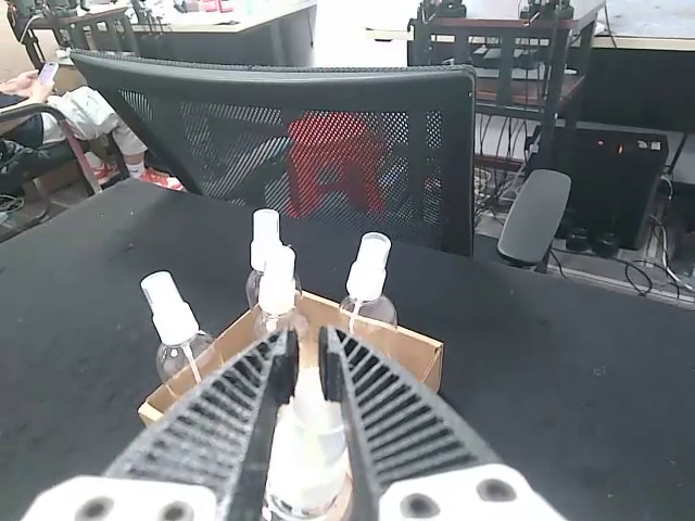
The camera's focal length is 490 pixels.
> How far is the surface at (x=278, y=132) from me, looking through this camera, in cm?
51.4 cm
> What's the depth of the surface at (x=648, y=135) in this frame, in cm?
122.4 cm
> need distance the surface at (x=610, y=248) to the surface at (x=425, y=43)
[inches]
29.5 in
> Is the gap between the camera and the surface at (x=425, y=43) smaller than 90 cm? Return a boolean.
false
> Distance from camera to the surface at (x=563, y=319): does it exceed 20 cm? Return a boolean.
true
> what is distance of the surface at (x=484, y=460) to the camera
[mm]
84 mm
